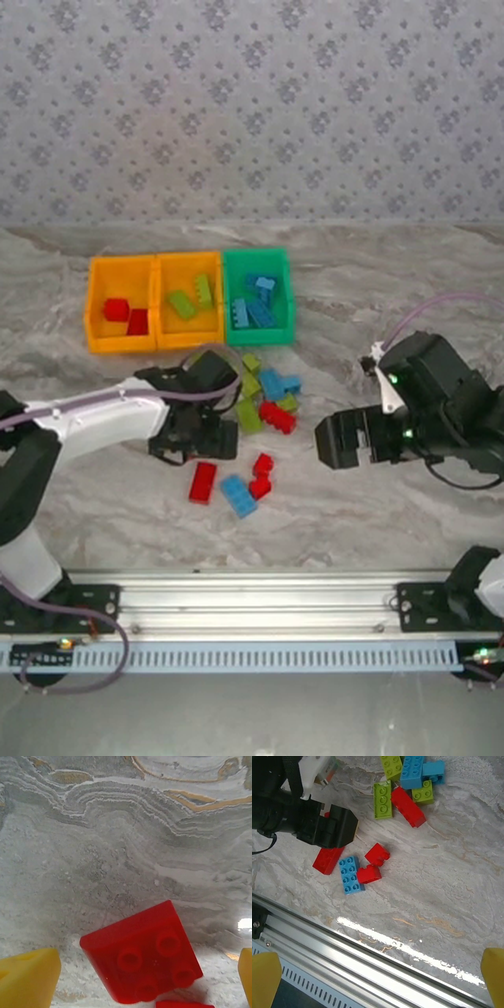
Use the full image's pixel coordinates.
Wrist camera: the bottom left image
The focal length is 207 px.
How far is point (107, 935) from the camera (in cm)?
9.0
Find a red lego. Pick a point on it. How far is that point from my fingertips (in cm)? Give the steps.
Where the fingertips would meet: pixel (148, 959), depth ≈ 9.3 cm
Red lego: pixel (142, 953), depth ≈ 8.4 cm
Ahead = object depth − fingertip depth = 8.4 − 9.3 = -0.9 cm
Right of the fingertips ≈ -0.3 cm
Down from the fingertips ≈ -0.6 cm
Straight-line distance = √(ahead² + right² + down²) = √((-0.9)² + (-0.3)² + (-0.6)²) = 1.1 cm
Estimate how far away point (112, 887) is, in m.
0.095
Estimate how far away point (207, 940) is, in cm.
10.4
